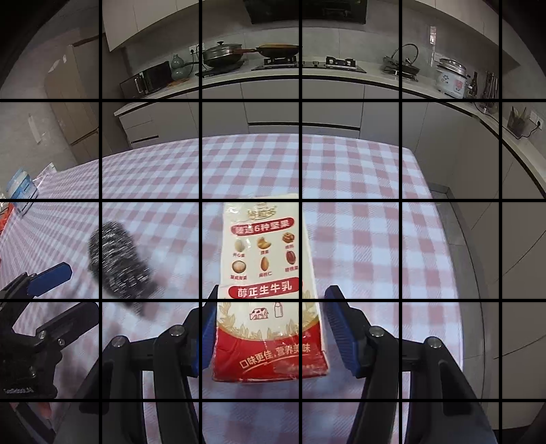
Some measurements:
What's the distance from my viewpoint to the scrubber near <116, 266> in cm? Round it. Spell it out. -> eleven centimetres
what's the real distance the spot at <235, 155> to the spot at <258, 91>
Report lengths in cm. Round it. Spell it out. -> one hundred nineteen centimetres
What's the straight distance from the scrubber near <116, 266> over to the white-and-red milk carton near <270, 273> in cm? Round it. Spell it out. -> eleven centimetres
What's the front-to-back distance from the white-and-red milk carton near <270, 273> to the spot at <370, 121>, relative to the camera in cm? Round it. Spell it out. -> one hundred centimetres
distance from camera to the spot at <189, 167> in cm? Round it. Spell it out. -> twenty-three centimetres
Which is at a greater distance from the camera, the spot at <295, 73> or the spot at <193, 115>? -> the spot at <193, 115>
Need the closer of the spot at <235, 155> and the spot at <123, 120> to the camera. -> the spot at <235, 155>
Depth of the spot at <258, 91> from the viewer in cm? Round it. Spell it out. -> one hundred ten centimetres
